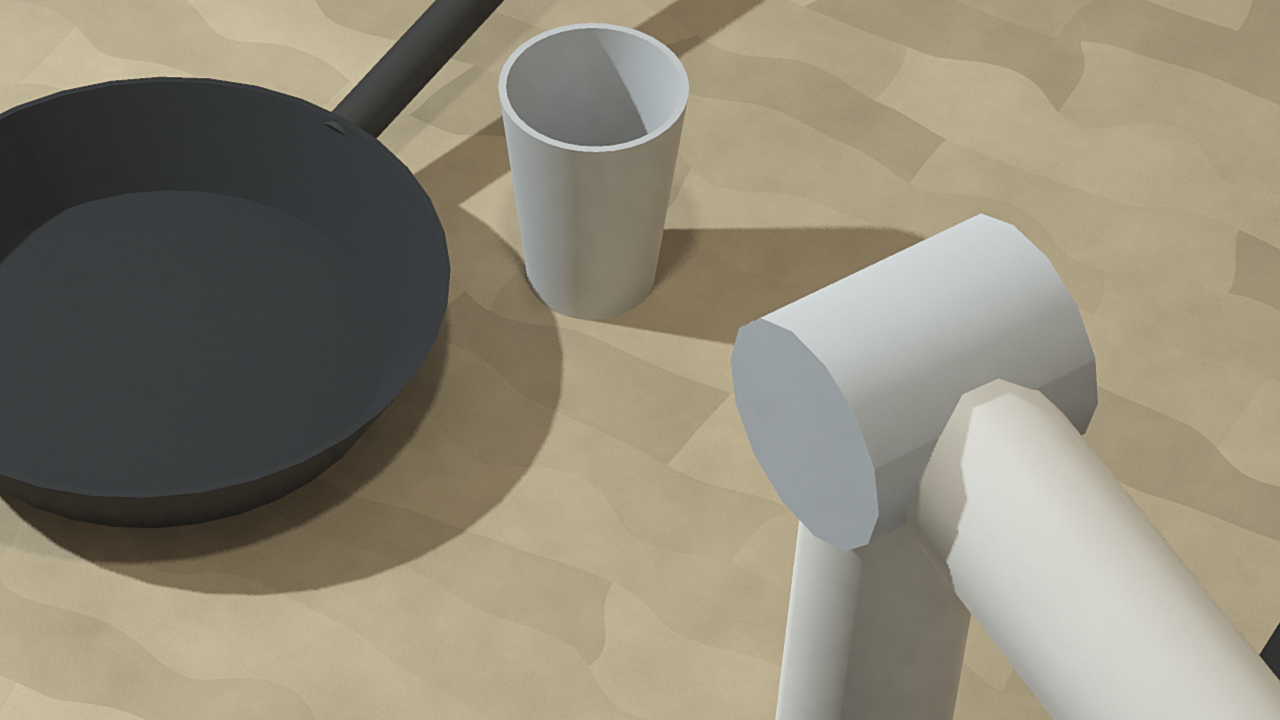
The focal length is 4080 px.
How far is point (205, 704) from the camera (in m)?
1.554
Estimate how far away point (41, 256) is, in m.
1.714
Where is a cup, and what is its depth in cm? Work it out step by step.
Pixel: (589, 190)
Opposite edges: (584, 23), (627, 311)
Apparent span = sqrt((627 - 584)**2 + (311 - 23)**2) = 291 px
Actual span ~ 12.3 cm
Distance from the camera = focal length * actual span / apparent span = 4080 * 12.3 / 291 = 172.5 cm
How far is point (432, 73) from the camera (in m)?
1.741
